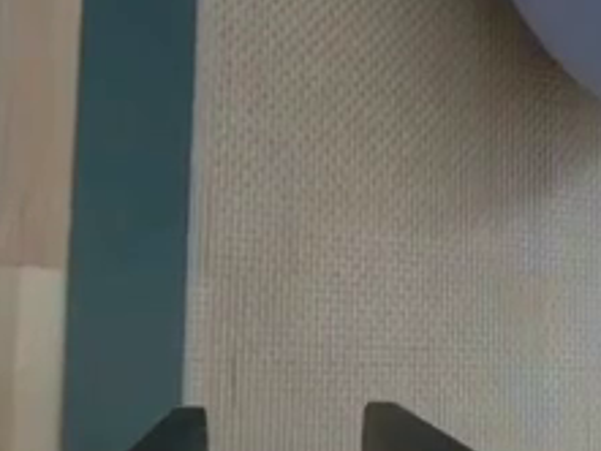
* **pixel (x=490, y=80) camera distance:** 229 mm.
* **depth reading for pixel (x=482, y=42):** 229 mm.
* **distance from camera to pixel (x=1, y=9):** 171 mm.
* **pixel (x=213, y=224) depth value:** 187 mm.
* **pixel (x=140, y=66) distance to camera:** 183 mm.
